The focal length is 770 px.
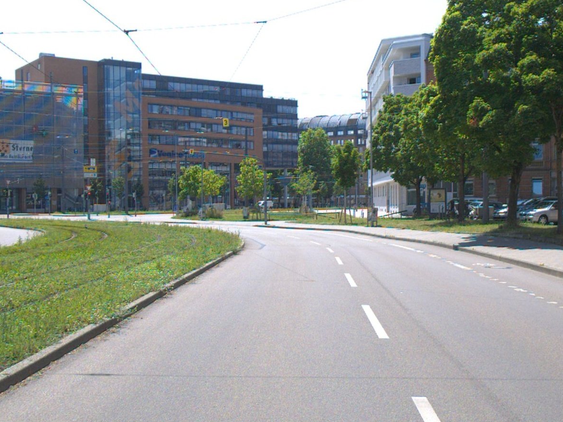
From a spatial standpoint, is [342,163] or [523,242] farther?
[342,163]

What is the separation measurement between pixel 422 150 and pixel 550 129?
22.7m

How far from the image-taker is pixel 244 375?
7.16 m

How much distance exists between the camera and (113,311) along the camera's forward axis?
1017 centimetres

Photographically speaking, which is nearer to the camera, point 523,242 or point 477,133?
point 523,242

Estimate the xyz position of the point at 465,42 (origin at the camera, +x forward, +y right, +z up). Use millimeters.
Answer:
(31433, 7578, 6612)

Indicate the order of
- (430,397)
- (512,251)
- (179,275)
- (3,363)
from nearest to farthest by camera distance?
(430,397), (3,363), (179,275), (512,251)

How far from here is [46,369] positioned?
713cm

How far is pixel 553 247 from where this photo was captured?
85.3ft

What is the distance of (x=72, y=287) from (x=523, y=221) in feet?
92.2

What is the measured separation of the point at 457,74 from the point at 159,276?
20.6m

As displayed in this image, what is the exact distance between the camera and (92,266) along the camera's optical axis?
18588 millimetres

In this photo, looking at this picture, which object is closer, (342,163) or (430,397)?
(430,397)

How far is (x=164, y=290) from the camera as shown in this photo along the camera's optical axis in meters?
12.9

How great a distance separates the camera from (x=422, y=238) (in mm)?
36620

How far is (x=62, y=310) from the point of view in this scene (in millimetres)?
10665

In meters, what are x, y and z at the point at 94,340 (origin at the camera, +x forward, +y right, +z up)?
(8.81, -2.10, -1.39)

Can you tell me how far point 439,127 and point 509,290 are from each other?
1799cm

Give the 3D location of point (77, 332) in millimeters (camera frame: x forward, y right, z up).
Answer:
(8860, -2303, -1316)

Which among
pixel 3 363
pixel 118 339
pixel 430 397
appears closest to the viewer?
pixel 430 397

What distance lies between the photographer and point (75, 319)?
9470 mm

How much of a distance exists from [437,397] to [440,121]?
27.0 meters

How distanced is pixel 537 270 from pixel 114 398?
15836 mm
